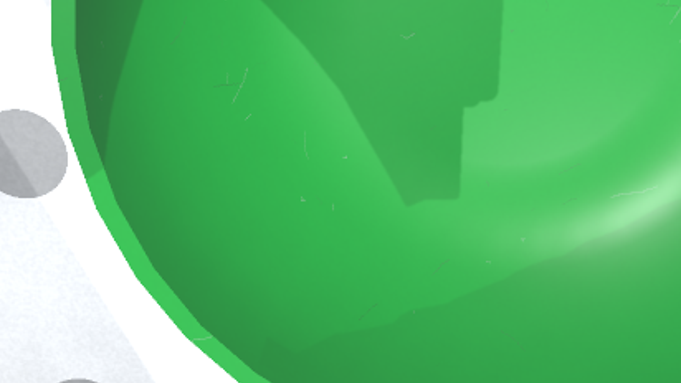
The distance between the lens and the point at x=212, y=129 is 14.2 cm.
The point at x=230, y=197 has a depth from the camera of 14.4 cm.
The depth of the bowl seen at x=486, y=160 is 15.5 cm.
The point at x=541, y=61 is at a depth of 14.9 cm.
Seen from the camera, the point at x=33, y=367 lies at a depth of 17.5 cm.
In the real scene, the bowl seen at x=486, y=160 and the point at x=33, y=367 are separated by 9.4 cm, point to point.
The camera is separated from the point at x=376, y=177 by 15.6 cm.
